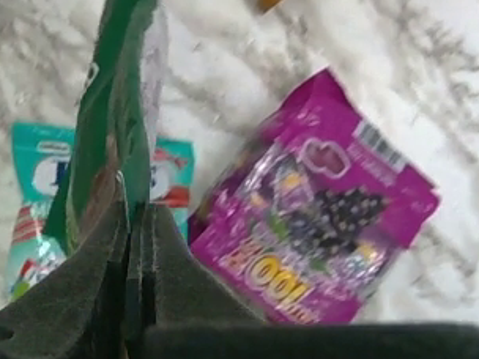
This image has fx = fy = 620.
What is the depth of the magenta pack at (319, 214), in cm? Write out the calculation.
True size ~ 13.4 cm
Opposite edges: (243, 150), (387, 270)
Size in the image = sqrt((387 - 243)**2 + (270 - 150)**2) = 187 px
Distance = focal length * true size / size in the image = 620 * 13.4 / 187 = 44.4 cm
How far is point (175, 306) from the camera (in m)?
0.083
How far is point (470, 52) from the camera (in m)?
0.546
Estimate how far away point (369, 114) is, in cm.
52.1
